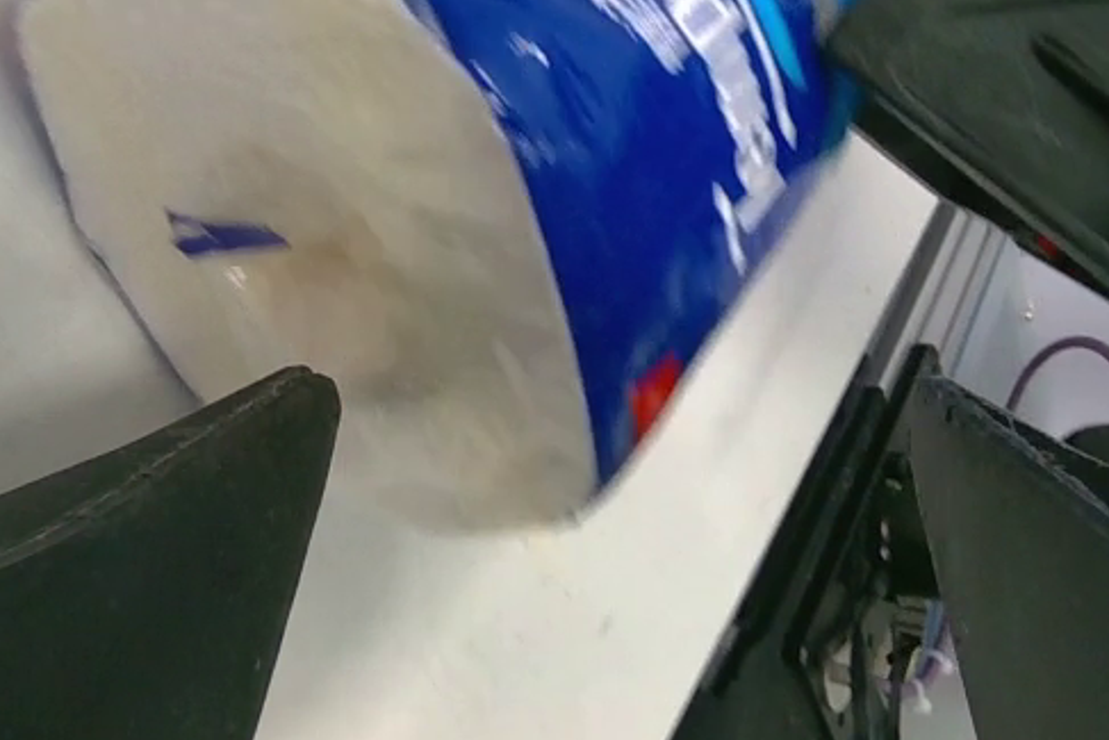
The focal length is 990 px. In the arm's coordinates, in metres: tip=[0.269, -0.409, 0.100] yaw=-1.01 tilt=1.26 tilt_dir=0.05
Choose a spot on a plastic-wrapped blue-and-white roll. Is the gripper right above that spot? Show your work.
Plastic-wrapped blue-and-white roll: at (445, 103)
Spot straight below the gripper: (266, 384)
Offset right in the image ≈ -0.046 m, ignoring height (the point only appears right of the landing spot because of the viewpoint)
Offset up in the image ≈ 0.032 m
Image right, in the arm's axes = (cos(yaw), sin(yaw)) = (cos(-1.01), sin(-1.01)) = (0.532, -0.847)
Image up, in the arm's axes = (-sin(yaw), cos(yaw)) = (0.847, 0.532)
Move = offset right × image right + offset up × image up = -0.046 × (0.532, -0.847) + 0.032 × (0.847, 0.532) = (0.003, 0.056) m
Target = tip + move = (0.269, -0.409) + (0.003, 0.056) = (0.272, -0.353) m
Length of the move = √(0.003² + 0.056²) = 0.056 m
Lined up (within 0.02 m)? 0.056 ≥ 0.02, so no
